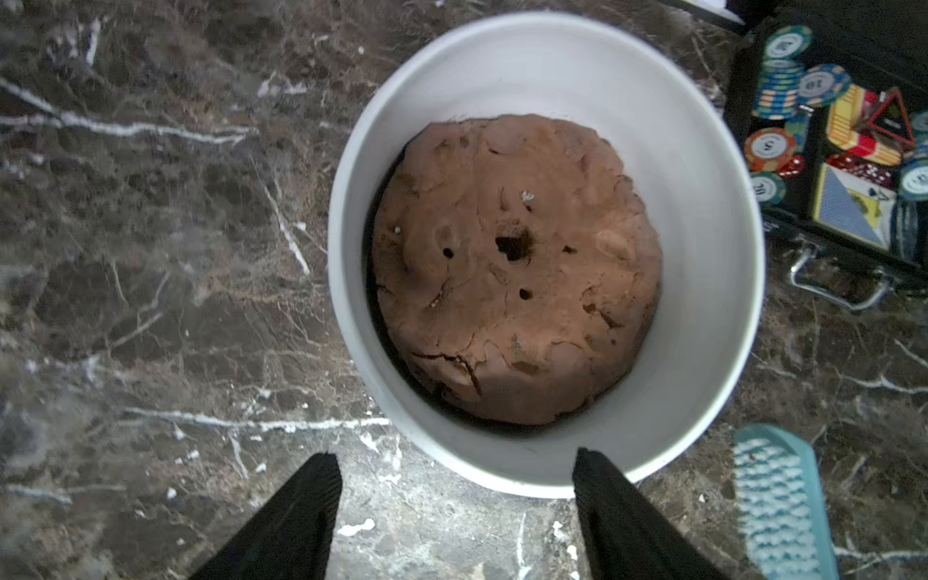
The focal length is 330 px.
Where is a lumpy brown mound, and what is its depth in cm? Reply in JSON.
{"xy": [517, 256], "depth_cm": 18.2}
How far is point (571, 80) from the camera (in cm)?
17.5
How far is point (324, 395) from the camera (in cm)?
28.1
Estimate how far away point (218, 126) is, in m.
0.293
